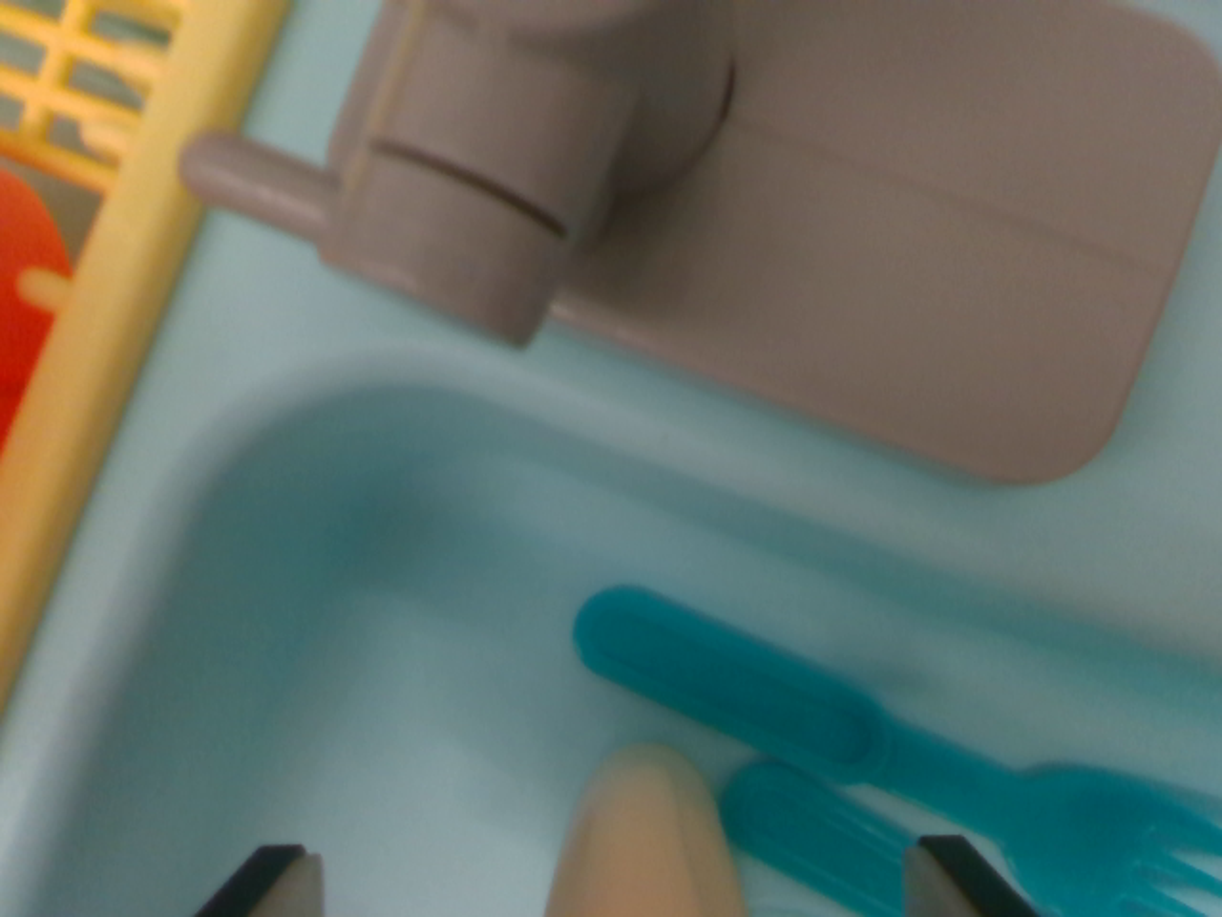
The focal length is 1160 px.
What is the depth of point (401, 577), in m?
0.192
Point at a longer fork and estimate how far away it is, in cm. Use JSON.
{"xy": [841, 726], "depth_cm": 18.7}
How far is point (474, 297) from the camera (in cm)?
8.5
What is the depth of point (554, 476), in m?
0.186
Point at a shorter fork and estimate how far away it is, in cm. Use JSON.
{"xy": [821, 837], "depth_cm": 18.6}
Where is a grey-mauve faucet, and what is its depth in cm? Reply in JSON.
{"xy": [487, 172], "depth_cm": 8.3}
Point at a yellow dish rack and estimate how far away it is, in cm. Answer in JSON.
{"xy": [117, 247], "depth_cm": 12.9}
